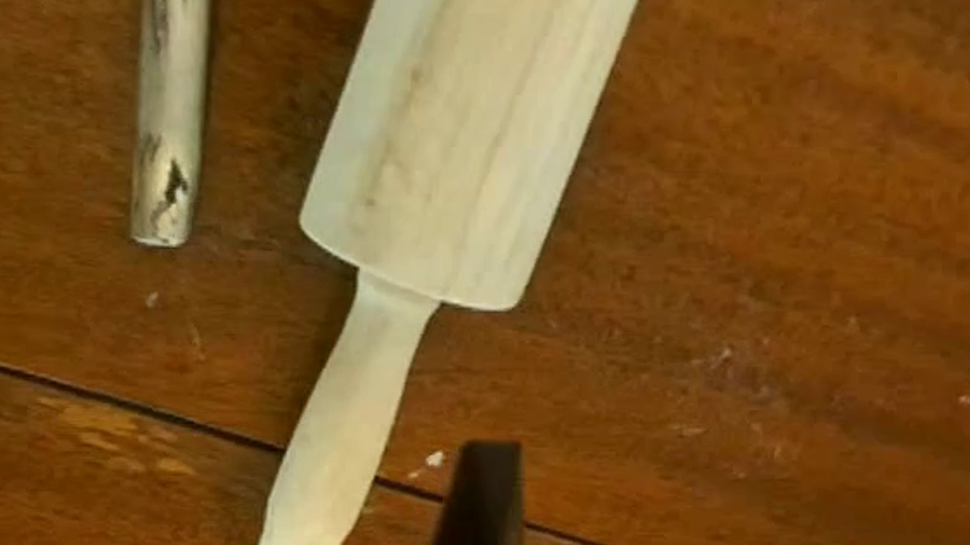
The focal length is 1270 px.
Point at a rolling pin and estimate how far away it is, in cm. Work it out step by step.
Position in the image: (531, 28)
Edge pixels: (341, 95), (567, 183)
Span in the image = √((567 - 341)² + (183 - 95)²) = 243 px
True span ≈ 6.0 cm
Depth = focal length · true span / span in the image = 1270 · 6.0 / 243 = 31.4 cm
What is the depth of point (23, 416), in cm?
33.5
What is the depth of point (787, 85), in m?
0.352
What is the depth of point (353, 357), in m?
0.347
